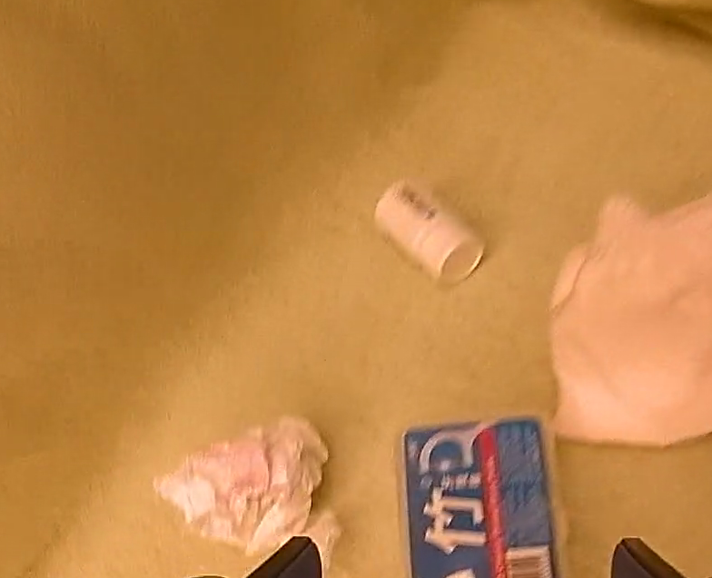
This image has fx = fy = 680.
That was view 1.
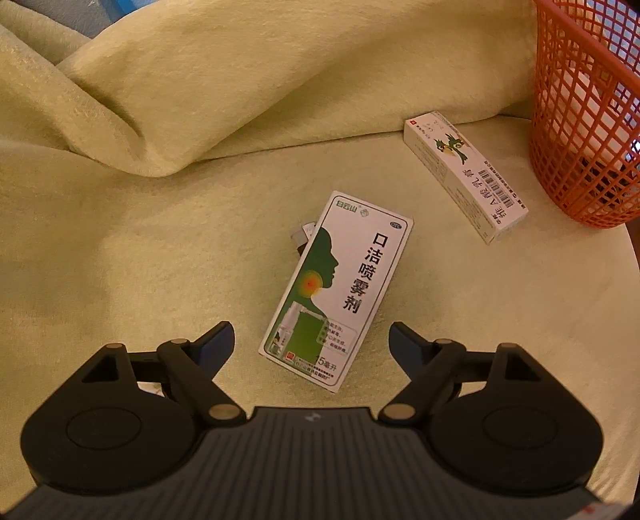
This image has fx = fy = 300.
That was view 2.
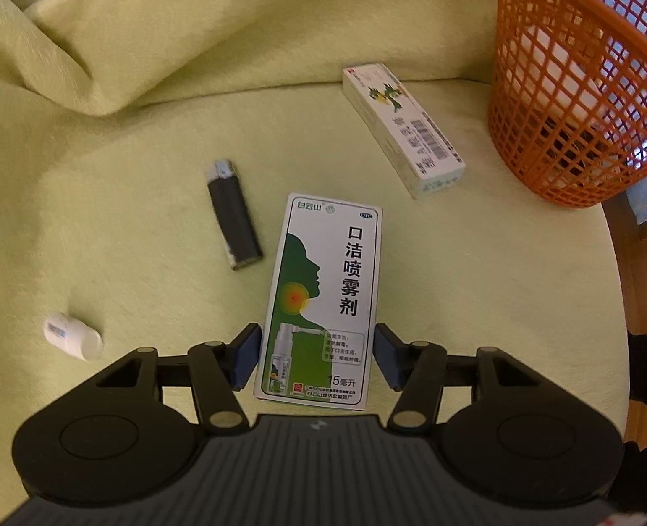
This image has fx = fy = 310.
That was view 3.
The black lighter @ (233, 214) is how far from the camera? 199 mm
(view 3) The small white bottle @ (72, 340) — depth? 163 mm
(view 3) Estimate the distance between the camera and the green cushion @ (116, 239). 207 mm
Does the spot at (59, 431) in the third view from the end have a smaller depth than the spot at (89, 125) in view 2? no
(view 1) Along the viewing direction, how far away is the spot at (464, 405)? 264 mm
